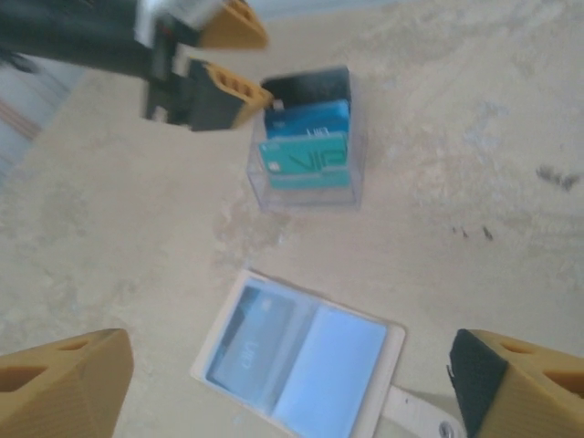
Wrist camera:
how much further forward from the gripper tips to the blue credit card at [240, 367]
Give it in metres.
Answer: 0.145 metres.
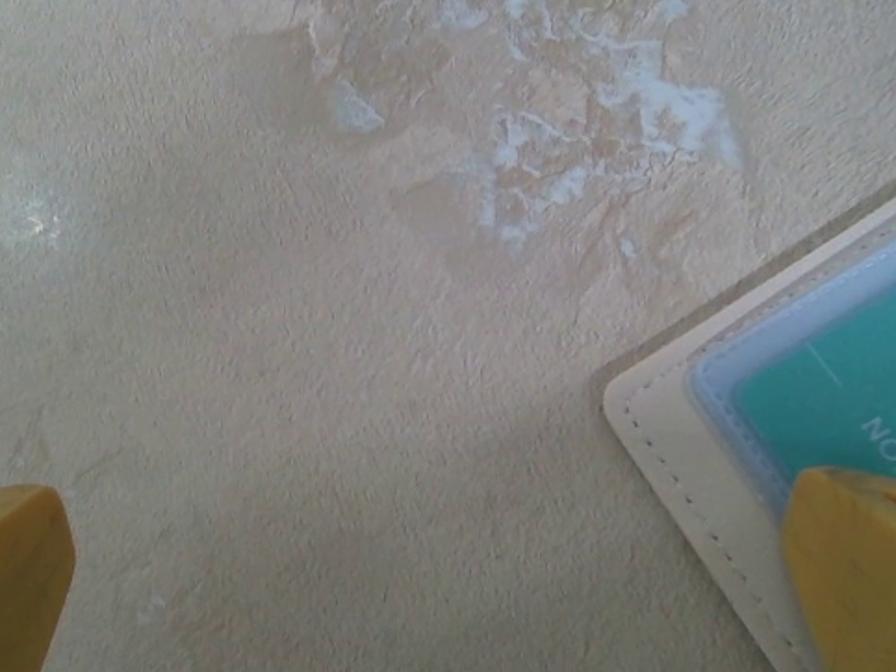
how much further forward from the gripper tips to the thin credit card at [893, 383]
Give it in metres.
Answer: 0.009 metres.
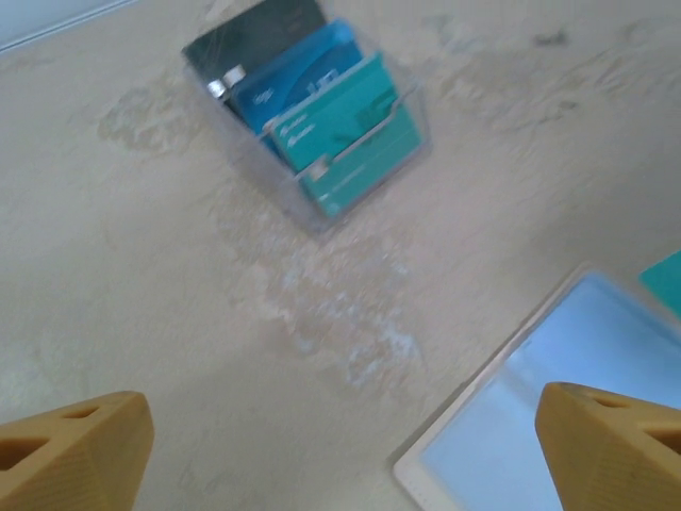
how much further forward from the gripper tips to the blue VIP card at [311, 64]
Give it in metres.
Answer: 0.203 metres.
